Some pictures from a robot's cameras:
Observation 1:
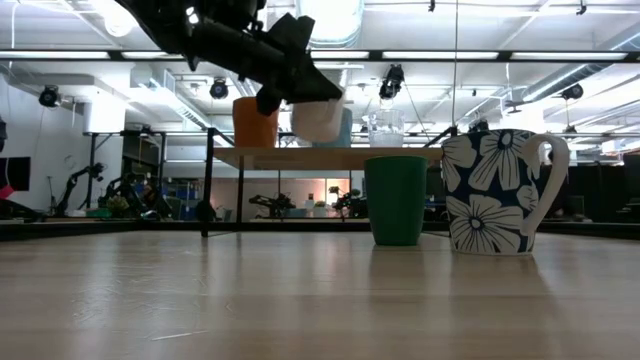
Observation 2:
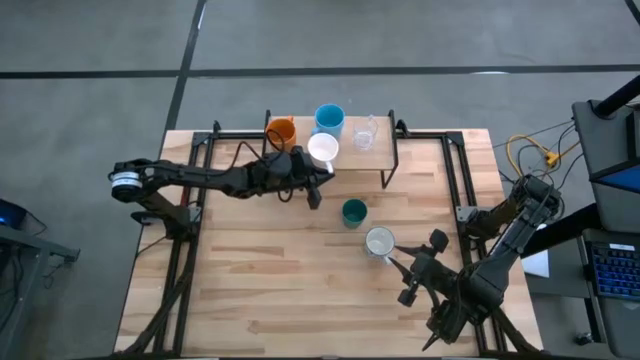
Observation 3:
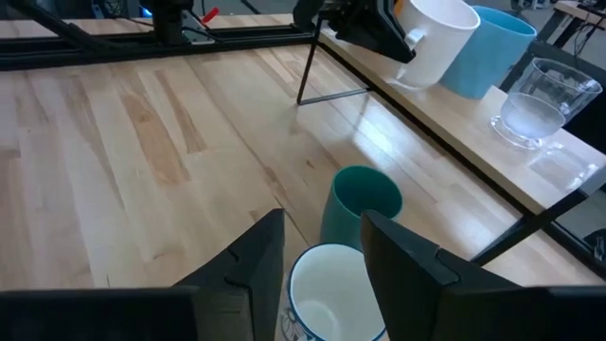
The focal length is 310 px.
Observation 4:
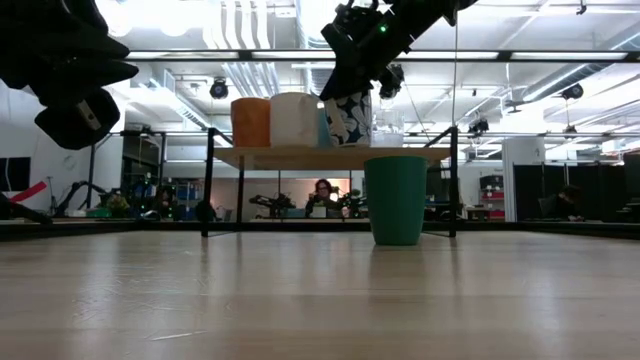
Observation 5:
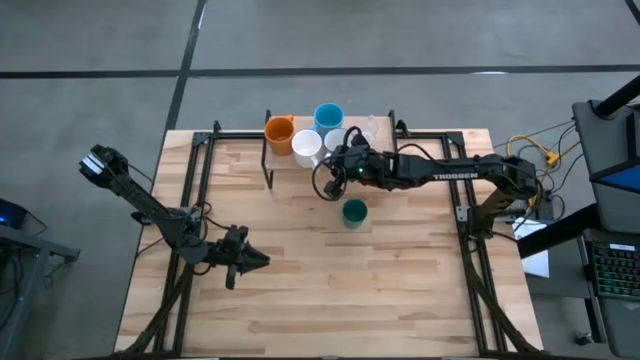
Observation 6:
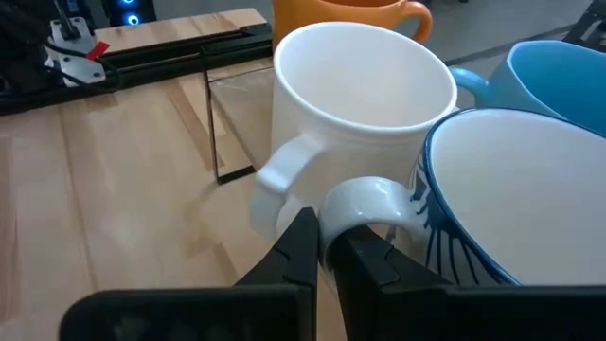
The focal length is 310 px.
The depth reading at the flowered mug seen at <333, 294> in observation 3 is 247 mm.
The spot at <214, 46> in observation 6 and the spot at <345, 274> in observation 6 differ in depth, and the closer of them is the spot at <345, 274> in observation 6.
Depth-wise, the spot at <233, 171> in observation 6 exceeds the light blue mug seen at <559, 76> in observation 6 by 215 mm.
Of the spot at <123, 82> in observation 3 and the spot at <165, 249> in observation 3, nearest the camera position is the spot at <165, 249> in observation 3.
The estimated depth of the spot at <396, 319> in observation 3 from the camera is 80 mm.
